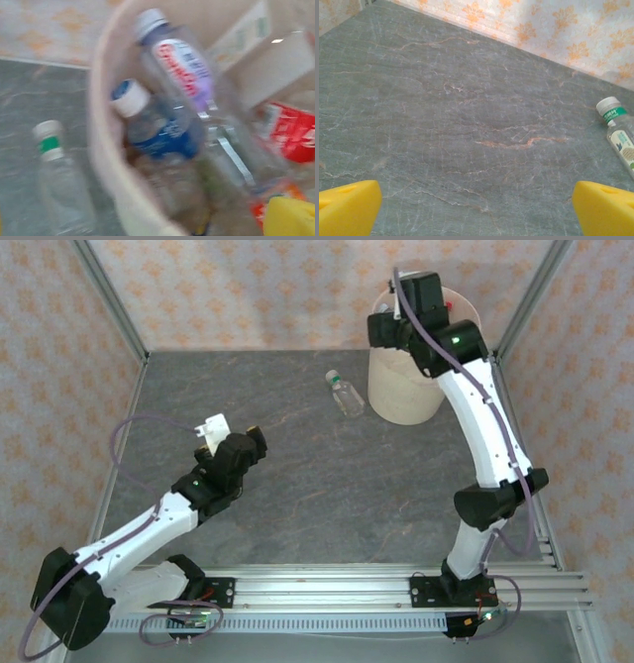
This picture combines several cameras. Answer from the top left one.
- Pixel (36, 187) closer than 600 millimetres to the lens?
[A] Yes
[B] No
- [A] Yes
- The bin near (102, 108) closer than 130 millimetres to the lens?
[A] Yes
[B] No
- [B] No
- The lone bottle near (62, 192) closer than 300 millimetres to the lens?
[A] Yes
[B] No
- [B] No
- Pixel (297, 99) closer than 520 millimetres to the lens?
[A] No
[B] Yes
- [B] Yes
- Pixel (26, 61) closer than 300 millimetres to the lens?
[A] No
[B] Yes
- [A] No
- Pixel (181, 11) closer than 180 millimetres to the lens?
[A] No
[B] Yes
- [A] No
